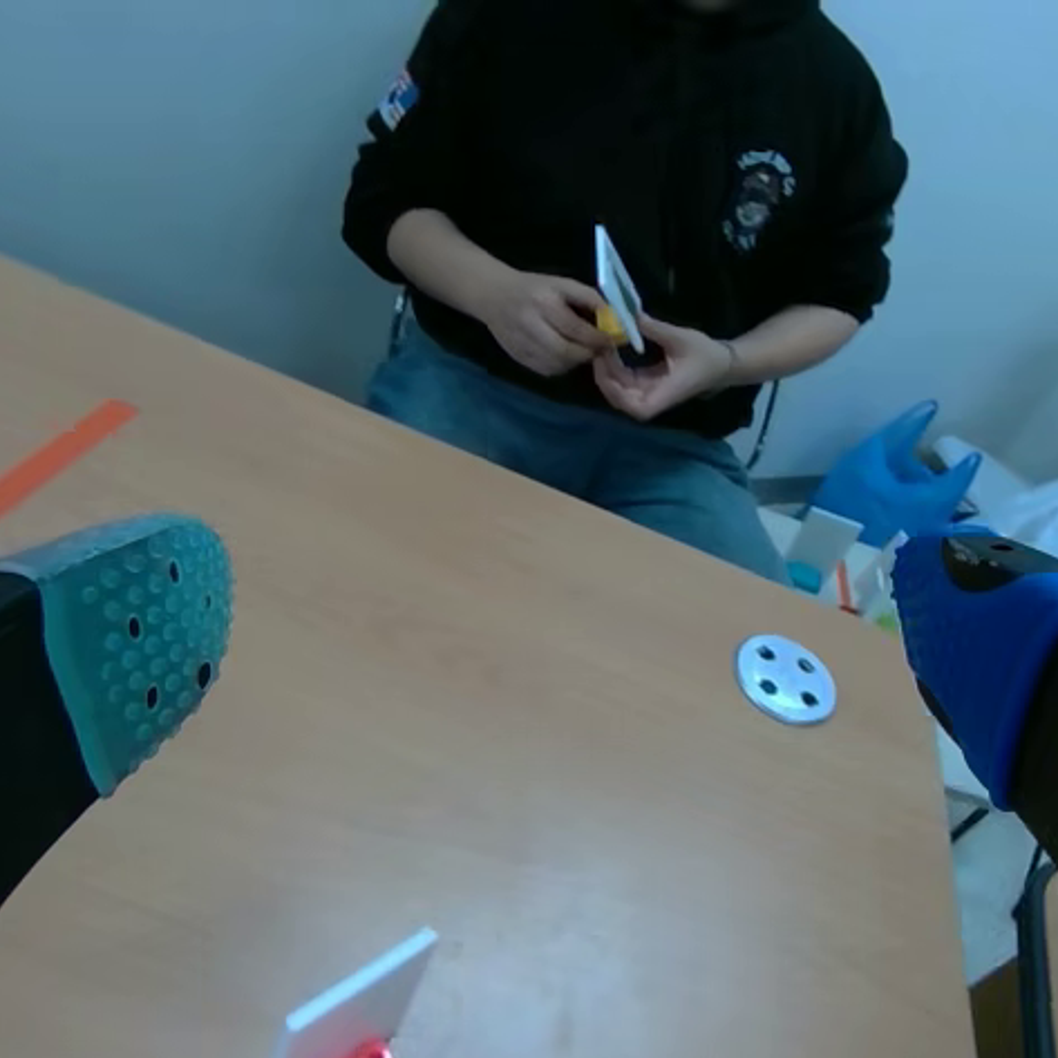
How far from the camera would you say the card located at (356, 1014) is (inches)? Around 11.7 in.
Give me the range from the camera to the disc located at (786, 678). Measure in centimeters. Around 59.6 cm.
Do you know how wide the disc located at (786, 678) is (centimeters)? Around 7.6 cm.
